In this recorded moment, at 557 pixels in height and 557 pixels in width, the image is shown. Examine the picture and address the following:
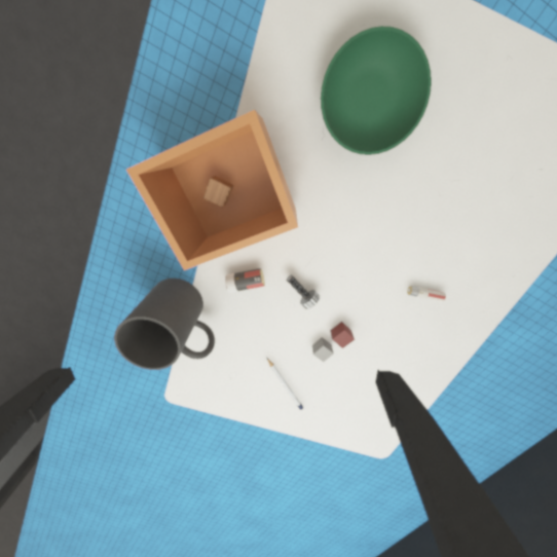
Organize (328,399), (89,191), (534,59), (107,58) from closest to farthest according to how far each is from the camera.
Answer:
(534,59) → (328,399) → (107,58) → (89,191)

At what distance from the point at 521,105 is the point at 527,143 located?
4.3cm

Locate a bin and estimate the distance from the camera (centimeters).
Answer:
(244, 205), 36.5 centimeters

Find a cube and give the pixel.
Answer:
(218, 191)

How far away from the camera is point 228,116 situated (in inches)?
12.88

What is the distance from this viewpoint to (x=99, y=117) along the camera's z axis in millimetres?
1119

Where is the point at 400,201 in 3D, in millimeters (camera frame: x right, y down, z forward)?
(153, -96, 361)

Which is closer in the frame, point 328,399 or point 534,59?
point 534,59

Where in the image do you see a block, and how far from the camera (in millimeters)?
(341, 335), 421 millimeters

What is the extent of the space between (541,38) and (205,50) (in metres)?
0.341

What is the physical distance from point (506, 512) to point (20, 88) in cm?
189.0

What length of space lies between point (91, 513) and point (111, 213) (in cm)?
75.4

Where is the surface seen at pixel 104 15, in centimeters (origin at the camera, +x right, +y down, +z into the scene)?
(-59.4, -89.5, 98.8)

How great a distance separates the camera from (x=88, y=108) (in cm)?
110.7

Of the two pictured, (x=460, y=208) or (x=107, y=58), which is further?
(x=107, y=58)

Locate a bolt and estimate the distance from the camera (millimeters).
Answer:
(306, 294), 399 millimeters

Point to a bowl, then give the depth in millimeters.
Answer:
(375, 90), 309 millimeters

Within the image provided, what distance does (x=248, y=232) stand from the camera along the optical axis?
31.5cm

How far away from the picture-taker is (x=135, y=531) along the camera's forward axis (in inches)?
28.36

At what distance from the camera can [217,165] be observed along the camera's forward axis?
1.136 ft

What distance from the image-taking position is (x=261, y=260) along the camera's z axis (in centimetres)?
40.0

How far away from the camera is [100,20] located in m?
0.993

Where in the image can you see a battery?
[245, 281]
